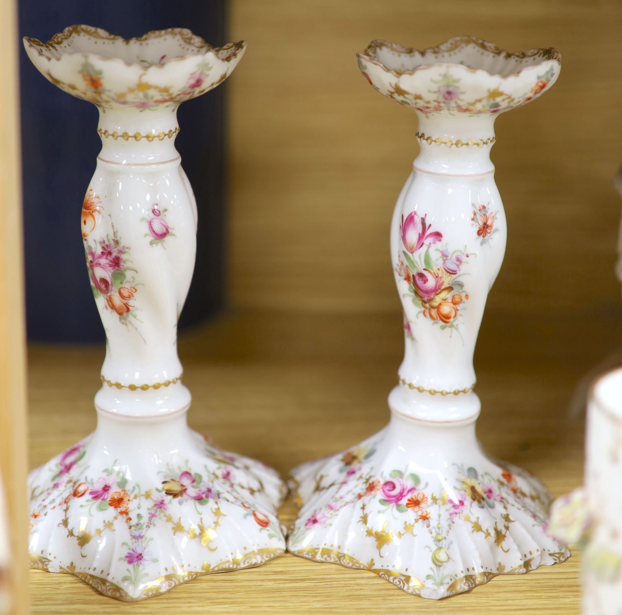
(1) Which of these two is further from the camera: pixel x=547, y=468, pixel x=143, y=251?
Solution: pixel x=547, y=468
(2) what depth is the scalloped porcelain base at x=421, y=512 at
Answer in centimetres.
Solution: roughly 48.6 cm
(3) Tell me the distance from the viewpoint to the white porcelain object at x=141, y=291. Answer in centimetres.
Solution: roughly 47.8 cm
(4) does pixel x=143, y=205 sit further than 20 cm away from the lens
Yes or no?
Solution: yes
